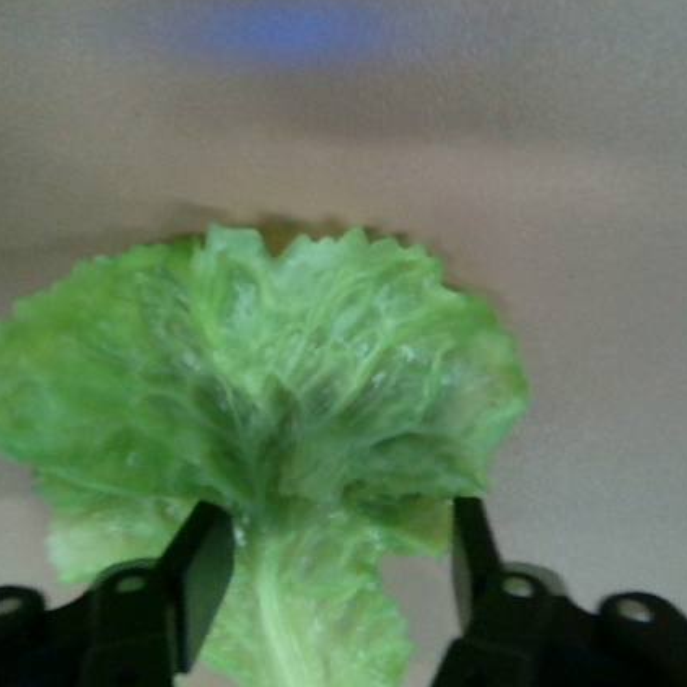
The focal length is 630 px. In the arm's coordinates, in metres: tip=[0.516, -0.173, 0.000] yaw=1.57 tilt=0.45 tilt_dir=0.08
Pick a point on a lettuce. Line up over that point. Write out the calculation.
Lettuce: pixel (315, 389)
Going straight down, the gripper lands at: (345, 528)
Offset right in the picture: about -0.003 m
Offset up in the picture: about 0.058 m
Picture right, in the arm's axes = (cos(yaw), sin(yaw)) = (cos(1.57), sin(1.57)) = (0.001, 1.000)
Picture up, in the arm's axes = (-sin(yaw), cos(yaw)) = (-1.000, 0.001)
Move = offset right * picture right + offset up * picture up = -0.003 * (0.001, 1.000) + 0.058 * (-1.000, 0.001) = (-0.058, -0.003) m
New position = tip + move = (0.516, -0.173) + (-0.058, -0.003) = (0.458, -0.176) m
Distance to move = sqrt((-0.058)^2 + (-0.003)^2) = 0.058 m
Lined up to begin with (within 0.02 m)? 0.058 >= 0.02, so no
